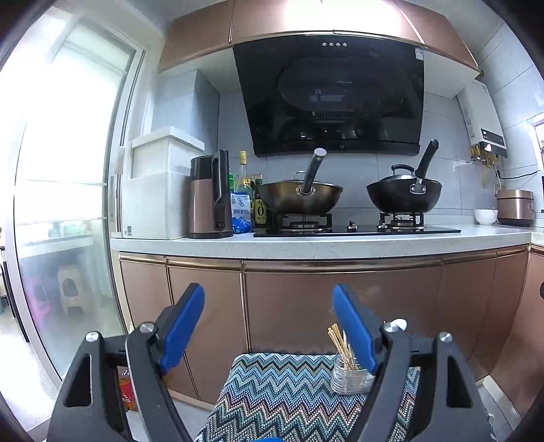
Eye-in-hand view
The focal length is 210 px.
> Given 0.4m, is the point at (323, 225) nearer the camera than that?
No
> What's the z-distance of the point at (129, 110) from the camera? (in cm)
Depth: 79.7cm.
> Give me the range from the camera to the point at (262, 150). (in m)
1.015m or so.
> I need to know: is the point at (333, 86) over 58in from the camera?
No
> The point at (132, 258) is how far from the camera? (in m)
The point at (132, 258) sits about 0.629m away.
